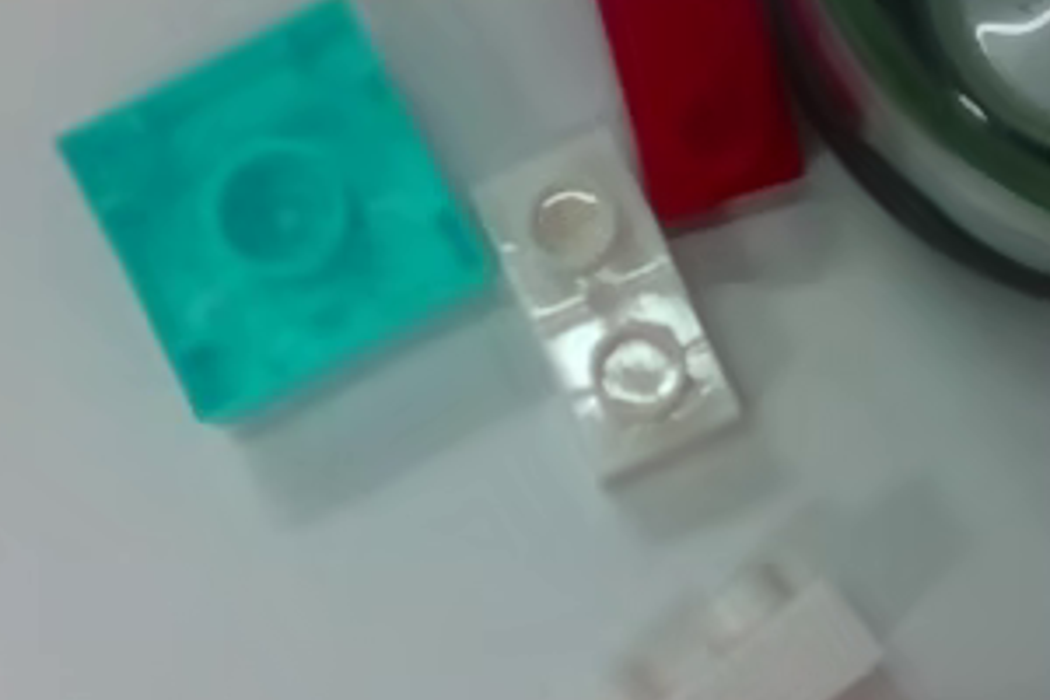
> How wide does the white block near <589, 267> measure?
Somewhere near 15 millimeters.
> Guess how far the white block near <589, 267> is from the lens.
Looks like 216 millimeters.
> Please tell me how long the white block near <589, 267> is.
Around 33 millimeters, longest side.
